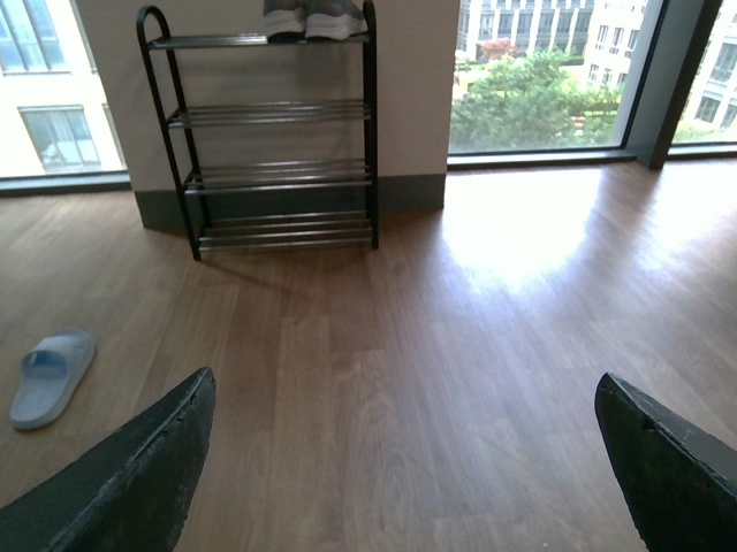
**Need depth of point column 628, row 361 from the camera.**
That's 83.3 centimetres.

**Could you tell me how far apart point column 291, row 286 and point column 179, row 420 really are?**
Straight line: 96.4 centimetres.

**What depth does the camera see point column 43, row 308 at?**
Its depth is about 96.6 centimetres.

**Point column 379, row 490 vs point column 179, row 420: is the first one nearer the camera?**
No

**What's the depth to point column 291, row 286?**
Its depth is about 103.5 centimetres.

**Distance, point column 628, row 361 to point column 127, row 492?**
92.7 centimetres or so.

